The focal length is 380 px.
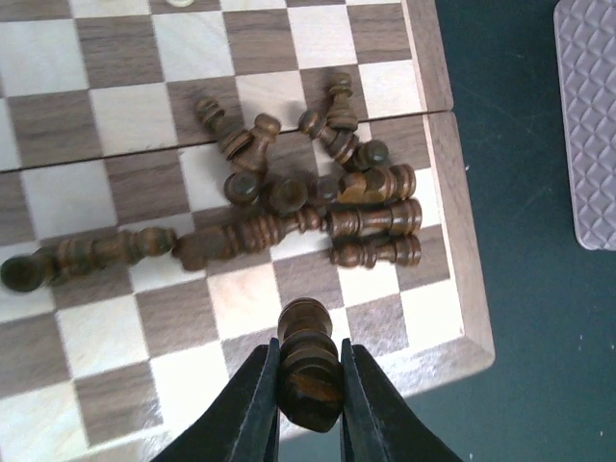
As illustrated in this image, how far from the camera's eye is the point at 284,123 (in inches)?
6.97

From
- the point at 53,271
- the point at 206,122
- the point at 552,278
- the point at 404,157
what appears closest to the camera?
the point at 53,271

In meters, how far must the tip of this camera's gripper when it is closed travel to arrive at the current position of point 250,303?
0.08

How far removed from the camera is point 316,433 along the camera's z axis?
20.9 centimetres

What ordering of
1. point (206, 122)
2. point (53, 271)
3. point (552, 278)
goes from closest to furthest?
1. point (53, 271)
2. point (206, 122)
3. point (552, 278)

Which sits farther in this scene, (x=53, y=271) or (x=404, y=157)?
(x=404, y=157)

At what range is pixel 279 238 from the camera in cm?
16.4

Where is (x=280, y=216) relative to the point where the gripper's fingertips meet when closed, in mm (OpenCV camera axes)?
(-13, -41, 71)

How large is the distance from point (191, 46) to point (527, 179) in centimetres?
21.6

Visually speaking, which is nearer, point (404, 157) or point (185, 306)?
point (185, 306)

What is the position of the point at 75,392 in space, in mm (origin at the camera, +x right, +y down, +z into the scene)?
(-98, 66, 156)

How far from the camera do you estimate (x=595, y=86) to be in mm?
230

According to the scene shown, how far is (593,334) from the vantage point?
26.3 cm

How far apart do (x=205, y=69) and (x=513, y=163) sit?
19.5cm

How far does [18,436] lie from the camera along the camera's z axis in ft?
0.49

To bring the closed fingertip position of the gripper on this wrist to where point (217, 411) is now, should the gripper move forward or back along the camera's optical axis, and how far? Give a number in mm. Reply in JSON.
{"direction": "back", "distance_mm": 37}

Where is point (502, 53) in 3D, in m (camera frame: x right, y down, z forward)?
(0.124, -0.116, 0.239)

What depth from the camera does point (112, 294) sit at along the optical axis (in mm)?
159

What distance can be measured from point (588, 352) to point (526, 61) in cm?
20.4

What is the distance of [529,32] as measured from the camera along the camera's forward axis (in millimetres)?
245

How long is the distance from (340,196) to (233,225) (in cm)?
5.0

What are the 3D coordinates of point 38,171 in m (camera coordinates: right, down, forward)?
(-0.110, -0.025, 0.151)

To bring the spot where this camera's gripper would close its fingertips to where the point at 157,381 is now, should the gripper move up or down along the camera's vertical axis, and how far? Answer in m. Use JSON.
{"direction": "down", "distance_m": 0.032}

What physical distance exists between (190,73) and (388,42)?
3.93 inches

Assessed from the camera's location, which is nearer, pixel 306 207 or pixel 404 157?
pixel 306 207

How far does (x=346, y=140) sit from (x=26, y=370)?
16.4 centimetres

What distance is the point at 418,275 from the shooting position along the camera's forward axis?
0.20 meters
